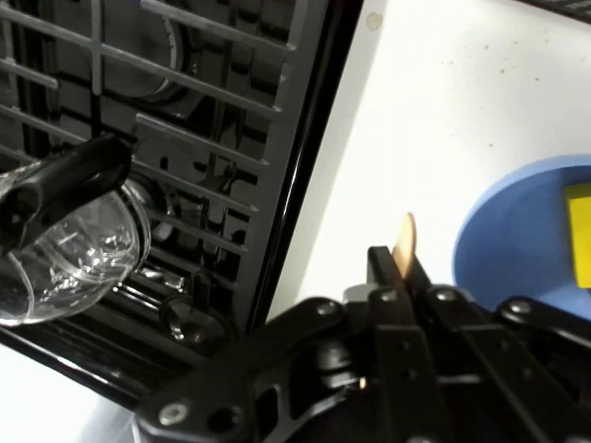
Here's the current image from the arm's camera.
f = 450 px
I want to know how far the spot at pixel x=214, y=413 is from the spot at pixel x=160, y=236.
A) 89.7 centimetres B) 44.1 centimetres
B)
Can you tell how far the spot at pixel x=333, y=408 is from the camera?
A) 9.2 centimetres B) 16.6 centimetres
A)
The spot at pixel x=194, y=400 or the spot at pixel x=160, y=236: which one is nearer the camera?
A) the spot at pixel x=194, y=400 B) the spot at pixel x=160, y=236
A)
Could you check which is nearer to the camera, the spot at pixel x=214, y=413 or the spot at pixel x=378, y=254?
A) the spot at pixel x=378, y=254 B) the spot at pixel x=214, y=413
B)
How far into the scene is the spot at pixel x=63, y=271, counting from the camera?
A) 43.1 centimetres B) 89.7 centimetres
A)
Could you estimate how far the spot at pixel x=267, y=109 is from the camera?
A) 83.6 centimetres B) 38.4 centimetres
B)
